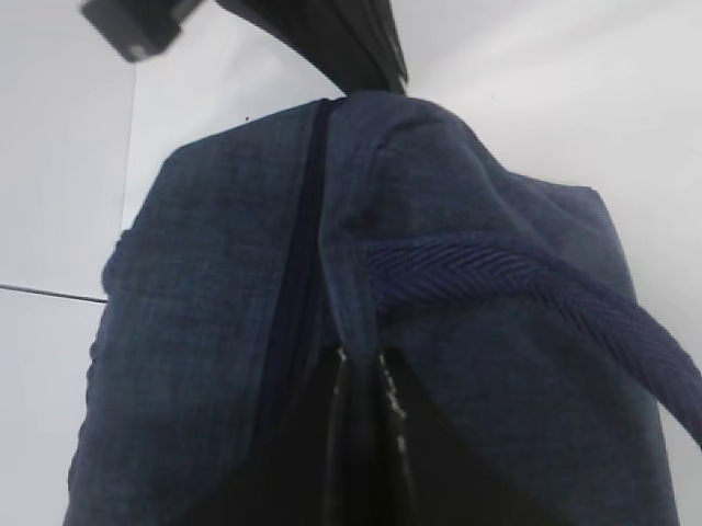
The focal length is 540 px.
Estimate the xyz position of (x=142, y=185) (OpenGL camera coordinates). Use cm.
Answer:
(-19.1, 5.6, -48.6)

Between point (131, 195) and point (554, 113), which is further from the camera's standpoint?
point (131, 195)

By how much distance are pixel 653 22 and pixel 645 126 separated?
0.174 feet

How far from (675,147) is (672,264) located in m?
0.053

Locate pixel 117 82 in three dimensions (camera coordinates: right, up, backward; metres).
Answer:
(-0.233, 0.164, -0.536)

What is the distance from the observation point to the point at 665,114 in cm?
24.3

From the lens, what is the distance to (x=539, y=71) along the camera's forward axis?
0.936 ft

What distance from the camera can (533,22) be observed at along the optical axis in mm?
295

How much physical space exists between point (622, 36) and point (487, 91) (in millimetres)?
69

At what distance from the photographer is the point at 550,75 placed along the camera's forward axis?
11.06 inches

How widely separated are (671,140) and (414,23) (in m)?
0.176

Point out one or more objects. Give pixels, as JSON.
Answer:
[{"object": "loop handle", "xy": [516, 279]}]

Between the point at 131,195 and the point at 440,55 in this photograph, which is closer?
the point at 440,55

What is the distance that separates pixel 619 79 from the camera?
0.259 meters

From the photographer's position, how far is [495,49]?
30.5 centimetres

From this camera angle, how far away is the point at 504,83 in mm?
296

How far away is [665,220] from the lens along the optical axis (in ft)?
0.762
